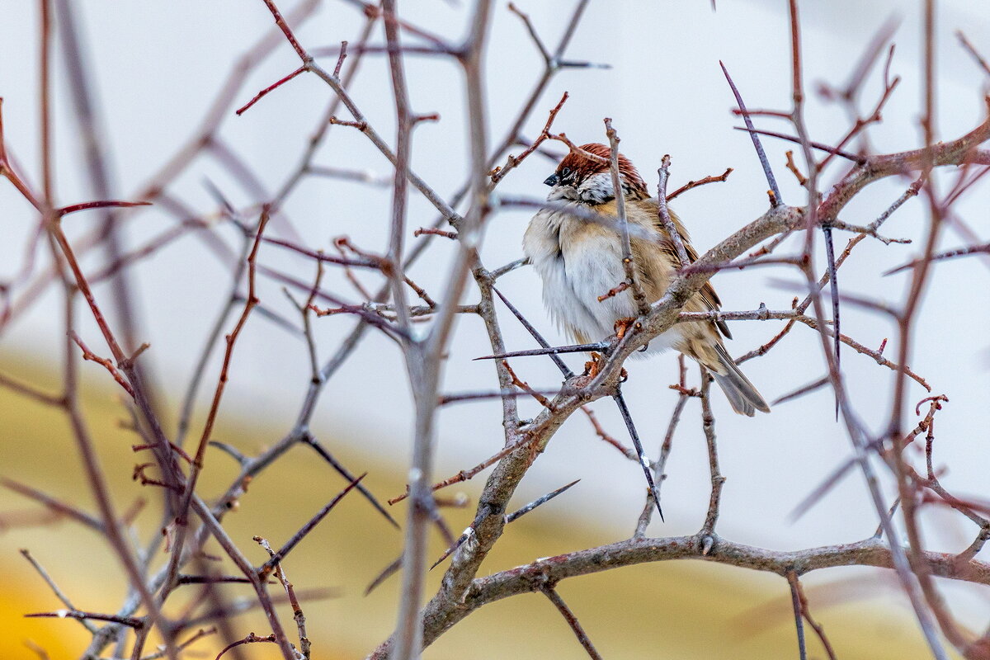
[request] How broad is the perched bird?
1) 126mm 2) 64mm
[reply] 2
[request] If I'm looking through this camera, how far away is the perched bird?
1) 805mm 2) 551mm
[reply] 2
